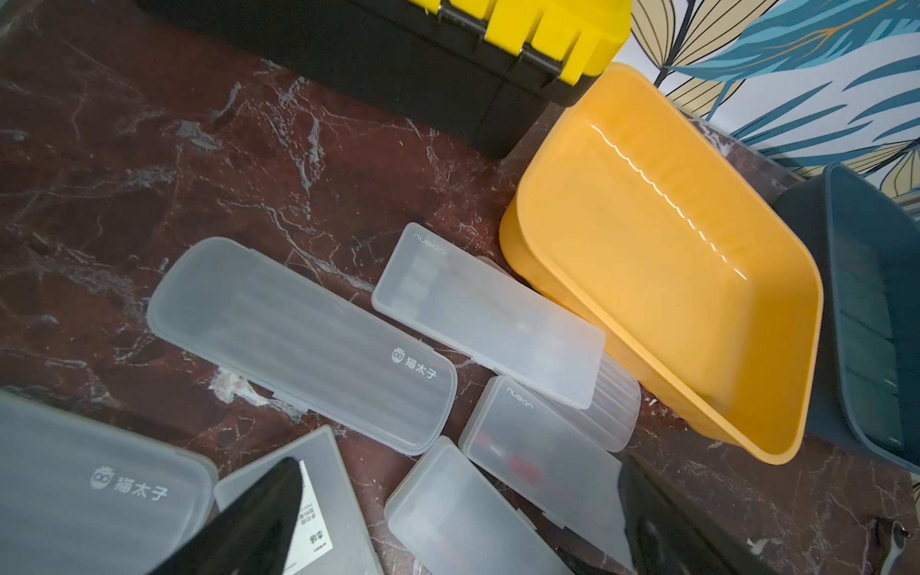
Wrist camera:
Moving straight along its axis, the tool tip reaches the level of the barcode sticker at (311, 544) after 2.0 in.
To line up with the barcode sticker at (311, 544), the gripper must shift left.
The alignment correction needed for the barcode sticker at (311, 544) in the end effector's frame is 3.7 in left and 5.5 in down.
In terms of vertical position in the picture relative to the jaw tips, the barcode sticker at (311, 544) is further down.
